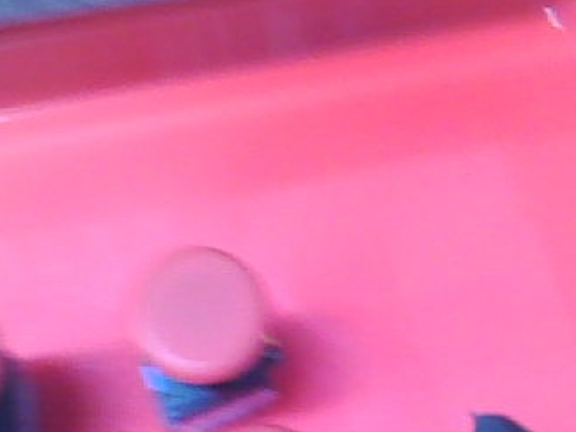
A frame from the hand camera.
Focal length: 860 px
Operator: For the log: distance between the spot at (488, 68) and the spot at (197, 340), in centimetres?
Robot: approximately 20.3 centimetres
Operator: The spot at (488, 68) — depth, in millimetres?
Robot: approximately 373 millimetres
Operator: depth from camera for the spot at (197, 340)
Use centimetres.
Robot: approximately 22.9 centimetres
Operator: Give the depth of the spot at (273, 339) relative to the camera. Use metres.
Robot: approximately 0.308 metres
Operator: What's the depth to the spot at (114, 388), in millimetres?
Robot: approximately 297 millimetres
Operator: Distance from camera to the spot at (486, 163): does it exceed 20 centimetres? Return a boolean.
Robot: true
